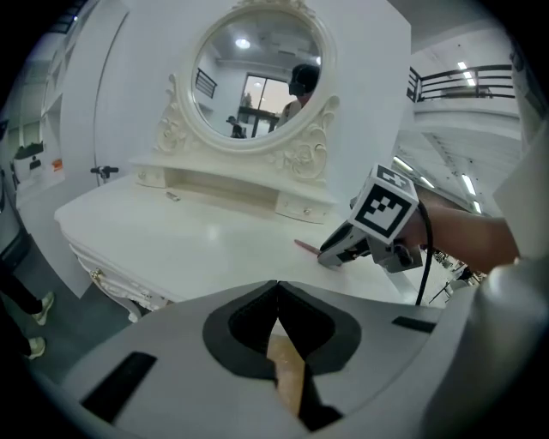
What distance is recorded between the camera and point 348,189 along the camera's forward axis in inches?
20.09

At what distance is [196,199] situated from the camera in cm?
35.3

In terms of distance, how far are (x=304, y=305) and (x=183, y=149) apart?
577 millimetres

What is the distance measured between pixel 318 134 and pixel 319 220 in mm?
291

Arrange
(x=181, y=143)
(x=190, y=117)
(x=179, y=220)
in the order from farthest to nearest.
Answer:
(x=181, y=143) → (x=190, y=117) → (x=179, y=220)

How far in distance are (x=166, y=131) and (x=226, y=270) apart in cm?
54.6

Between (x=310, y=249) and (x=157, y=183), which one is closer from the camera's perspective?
(x=310, y=249)

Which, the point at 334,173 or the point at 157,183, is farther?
the point at 334,173

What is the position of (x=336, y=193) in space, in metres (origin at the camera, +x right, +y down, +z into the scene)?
(0.255, -0.100, 0.510)

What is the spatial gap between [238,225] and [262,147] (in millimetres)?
277

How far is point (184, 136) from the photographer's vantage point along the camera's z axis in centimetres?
37.1

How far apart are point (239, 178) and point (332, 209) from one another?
29.6 cm

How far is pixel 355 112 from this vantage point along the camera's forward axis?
355mm

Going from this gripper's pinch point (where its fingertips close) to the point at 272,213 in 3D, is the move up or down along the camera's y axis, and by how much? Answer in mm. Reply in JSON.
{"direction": "up", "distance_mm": 63}

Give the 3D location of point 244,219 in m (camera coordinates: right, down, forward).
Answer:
(-0.083, 0.005, 0.330)

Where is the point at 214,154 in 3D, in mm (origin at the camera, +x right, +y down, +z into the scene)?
(-217, -222, 410)

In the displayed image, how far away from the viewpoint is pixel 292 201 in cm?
37.3

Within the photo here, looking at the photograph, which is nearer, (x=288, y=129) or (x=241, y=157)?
(x=288, y=129)

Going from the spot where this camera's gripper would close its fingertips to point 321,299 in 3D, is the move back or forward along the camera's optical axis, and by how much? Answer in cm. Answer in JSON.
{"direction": "back", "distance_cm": 3.9}

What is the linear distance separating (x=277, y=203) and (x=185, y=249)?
0.27 metres

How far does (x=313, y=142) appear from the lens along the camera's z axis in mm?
392

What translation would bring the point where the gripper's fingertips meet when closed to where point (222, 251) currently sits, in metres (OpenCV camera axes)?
(-0.103, 0.009, 0.107)

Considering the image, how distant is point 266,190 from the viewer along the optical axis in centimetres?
45.6

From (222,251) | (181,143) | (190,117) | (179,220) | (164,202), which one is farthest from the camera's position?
(181,143)

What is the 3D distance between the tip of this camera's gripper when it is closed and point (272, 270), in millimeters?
107

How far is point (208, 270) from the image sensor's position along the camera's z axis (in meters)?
0.17

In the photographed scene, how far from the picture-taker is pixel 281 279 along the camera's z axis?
197 millimetres
